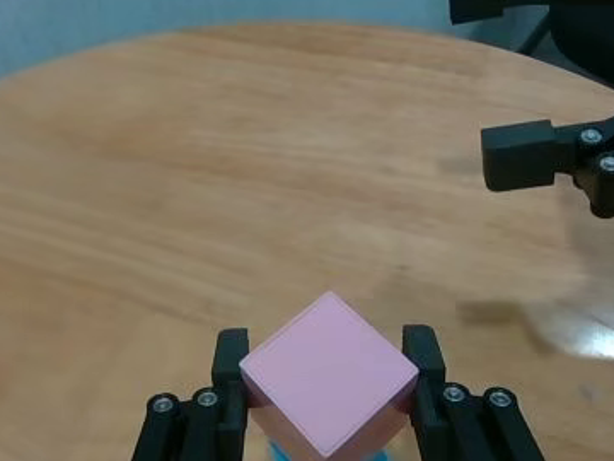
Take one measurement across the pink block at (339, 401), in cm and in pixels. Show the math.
True span ≈ 3.7 cm
Opposite edges: (273, 335), (384, 446)
Apparent span = √((384 − 273)² + (446 − 335)²) = 157 px
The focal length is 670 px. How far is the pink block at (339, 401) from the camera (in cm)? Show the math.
Depth = focal length × true span ÷ apparent span = 670 × 3.7 ÷ 157 = 15.8 cm
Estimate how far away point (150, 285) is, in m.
0.309
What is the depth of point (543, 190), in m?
0.323
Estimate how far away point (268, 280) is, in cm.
30.4
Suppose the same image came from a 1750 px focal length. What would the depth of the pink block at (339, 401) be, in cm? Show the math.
Depth = focal length × true span ÷ apparent span = 1750 × 3.7 ÷ 157 = 41.2 cm
